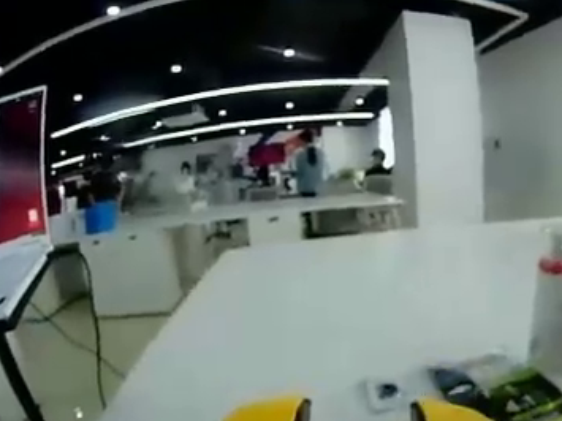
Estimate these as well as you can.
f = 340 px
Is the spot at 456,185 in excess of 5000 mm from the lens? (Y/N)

N

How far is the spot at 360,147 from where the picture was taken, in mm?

The depth of the spot at 360,147 is 5040 mm.

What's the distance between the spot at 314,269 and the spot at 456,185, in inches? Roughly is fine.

Straight-line distance, the spot at 314,269 to the spot at 456,185: 91 in.

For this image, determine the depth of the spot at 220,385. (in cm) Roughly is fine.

The spot at 220,385 has a depth from the camera of 37 cm.

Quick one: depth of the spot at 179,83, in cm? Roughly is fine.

Measured from the camera, the spot at 179,83 is 470 cm away.

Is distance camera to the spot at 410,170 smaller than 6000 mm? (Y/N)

Y

